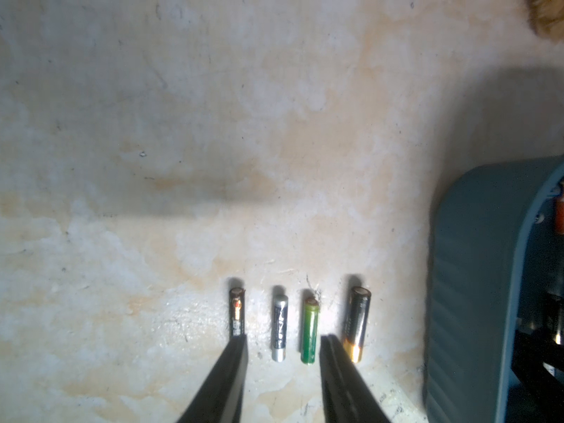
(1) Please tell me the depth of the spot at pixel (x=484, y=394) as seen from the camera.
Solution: Around 12.8cm.
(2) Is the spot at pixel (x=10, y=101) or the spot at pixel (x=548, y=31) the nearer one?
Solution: the spot at pixel (x=10, y=101)
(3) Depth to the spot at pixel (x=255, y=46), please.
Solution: The camera is 13.7cm from the spot at pixel (x=255, y=46).
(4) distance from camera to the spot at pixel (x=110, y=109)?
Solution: That's 13.1cm.
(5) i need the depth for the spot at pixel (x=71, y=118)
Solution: Approximately 12.9cm.
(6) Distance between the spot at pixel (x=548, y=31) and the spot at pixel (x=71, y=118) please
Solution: Looks like 30.1cm.
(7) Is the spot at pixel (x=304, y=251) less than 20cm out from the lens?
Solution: Yep.
